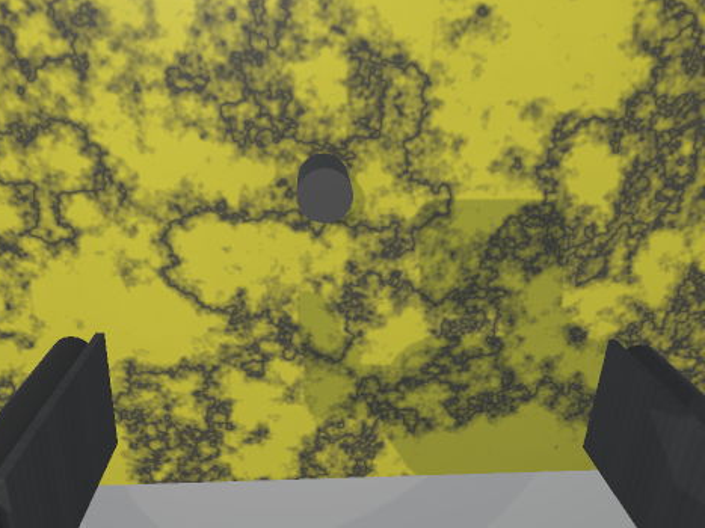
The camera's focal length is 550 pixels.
[INFO] L/R offset from the gripper to the cap: left by 0.2 centimetres
[INFO] L/R offset from the gripper to point (376, 198): right by 2.1 centimetres
[INFO] L/R offset from the gripper to point (240, 477): left by 4.4 centimetres
